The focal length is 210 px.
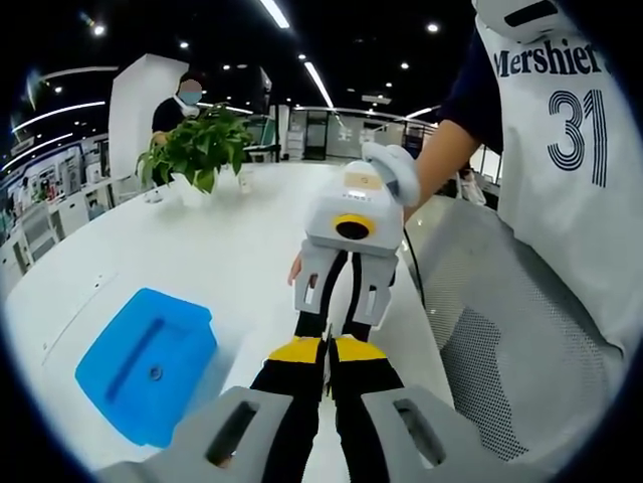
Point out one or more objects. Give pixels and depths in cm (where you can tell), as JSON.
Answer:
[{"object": "numbered jersey", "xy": [563, 132]}, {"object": "potted plant", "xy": [196, 151], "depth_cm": 48.0}, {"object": "mesh chair", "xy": [522, 333]}]

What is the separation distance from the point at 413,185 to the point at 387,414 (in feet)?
0.485

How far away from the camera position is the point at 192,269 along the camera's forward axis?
32.6 cm

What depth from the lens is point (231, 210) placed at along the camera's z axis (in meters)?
0.600

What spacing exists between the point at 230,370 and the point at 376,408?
0.196m

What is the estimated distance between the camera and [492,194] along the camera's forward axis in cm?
305.7

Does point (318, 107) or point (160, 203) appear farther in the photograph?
point (318, 107)

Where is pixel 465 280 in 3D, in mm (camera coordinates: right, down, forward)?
(218, 58, 273)

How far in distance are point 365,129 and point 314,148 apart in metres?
1.531

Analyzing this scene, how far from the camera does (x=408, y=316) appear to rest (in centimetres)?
27.0

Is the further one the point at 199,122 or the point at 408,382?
the point at 199,122

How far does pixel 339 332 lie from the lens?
0.244m

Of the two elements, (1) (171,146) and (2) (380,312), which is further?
(1) (171,146)

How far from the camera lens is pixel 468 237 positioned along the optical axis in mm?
287

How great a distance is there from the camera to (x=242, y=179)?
73.5 centimetres

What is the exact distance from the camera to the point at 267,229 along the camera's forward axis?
0.492m

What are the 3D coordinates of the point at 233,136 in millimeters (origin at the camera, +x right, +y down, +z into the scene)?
(-283, -329, 555)

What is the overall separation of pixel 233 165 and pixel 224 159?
0.137ft
